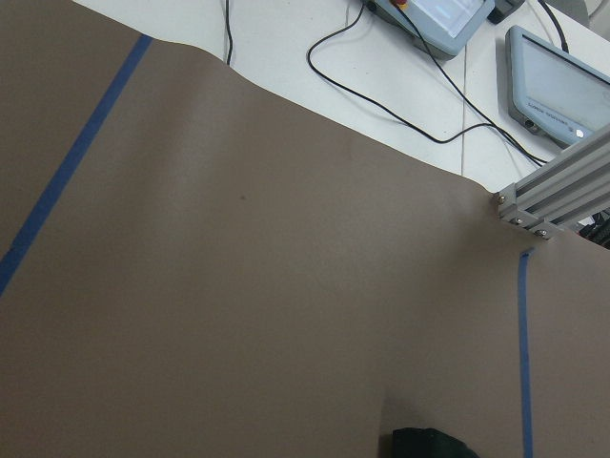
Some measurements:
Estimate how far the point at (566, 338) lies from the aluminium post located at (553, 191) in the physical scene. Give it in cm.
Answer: Around 14.0cm, point to point.
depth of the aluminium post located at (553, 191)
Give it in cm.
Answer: Around 39.9cm.
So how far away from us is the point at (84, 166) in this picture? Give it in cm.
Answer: Roughly 31.0cm.
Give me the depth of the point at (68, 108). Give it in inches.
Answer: Maybe 12.7in.
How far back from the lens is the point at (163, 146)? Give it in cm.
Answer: Looks like 34.0cm.
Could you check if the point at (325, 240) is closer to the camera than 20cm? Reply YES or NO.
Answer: NO
